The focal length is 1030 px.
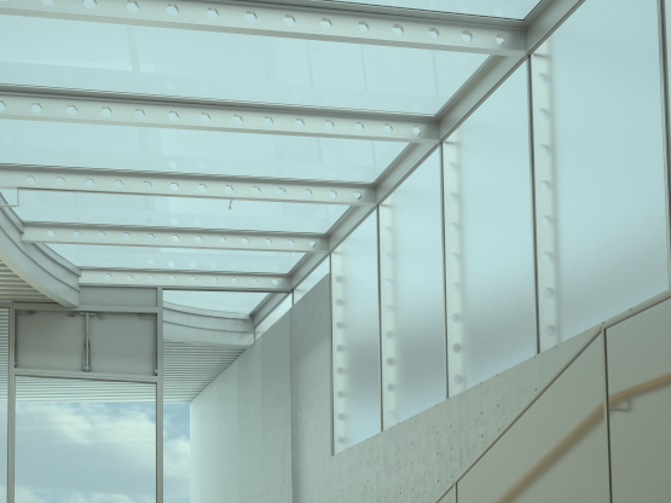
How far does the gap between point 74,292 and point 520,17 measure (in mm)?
7477

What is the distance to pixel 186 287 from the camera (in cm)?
1485

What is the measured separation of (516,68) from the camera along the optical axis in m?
9.47

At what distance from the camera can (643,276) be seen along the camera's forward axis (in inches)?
285

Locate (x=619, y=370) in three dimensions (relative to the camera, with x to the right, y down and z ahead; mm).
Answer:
(1242, 517, 4576)

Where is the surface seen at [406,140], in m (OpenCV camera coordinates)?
(0.68, -1.01, 10.72)

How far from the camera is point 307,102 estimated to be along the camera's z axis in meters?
10.3

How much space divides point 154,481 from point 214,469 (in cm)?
87

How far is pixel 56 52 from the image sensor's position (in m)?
9.02

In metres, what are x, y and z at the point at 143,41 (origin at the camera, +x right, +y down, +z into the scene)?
(-1.56, -1.61, 8.99)

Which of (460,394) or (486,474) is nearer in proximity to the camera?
(486,474)

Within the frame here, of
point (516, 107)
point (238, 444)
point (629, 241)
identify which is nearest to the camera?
point (629, 241)

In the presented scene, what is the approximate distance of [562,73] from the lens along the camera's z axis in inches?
343

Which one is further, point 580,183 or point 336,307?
point 336,307

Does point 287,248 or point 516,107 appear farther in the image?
point 287,248

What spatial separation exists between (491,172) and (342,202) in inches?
112

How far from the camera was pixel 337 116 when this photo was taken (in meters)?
10.5

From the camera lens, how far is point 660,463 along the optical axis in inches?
165

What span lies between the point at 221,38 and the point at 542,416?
5.01 m

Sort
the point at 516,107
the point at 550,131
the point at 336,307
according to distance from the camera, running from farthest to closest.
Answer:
the point at 336,307, the point at 516,107, the point at 550,131

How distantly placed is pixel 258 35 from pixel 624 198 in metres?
3.30

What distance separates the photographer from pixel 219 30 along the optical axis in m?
8.46

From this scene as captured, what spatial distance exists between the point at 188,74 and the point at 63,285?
5269 millimetres
